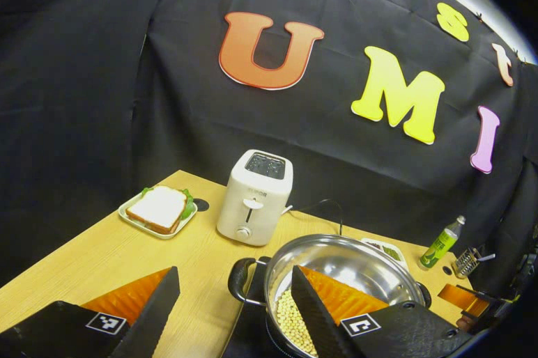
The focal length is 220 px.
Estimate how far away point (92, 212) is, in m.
0.66
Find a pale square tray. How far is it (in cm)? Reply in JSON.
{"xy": [162, 233], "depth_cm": 39.0}
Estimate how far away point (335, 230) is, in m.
0.56
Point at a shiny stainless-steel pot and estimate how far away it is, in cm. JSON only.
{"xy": [355, 263], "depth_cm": 30.7}
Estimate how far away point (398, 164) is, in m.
0.62
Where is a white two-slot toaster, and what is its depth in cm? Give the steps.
Position in the image: (256, 197)
Opposite edges: (226, 189), (285, 207)
Size in the image = √((285 - 226)² + (207 - 189)²) = 62 px
Physical size ≈ 11.5 cm
Depth = focal length · physical size / size in the image = 220 · 11.5 / 62 = 40.8 cm
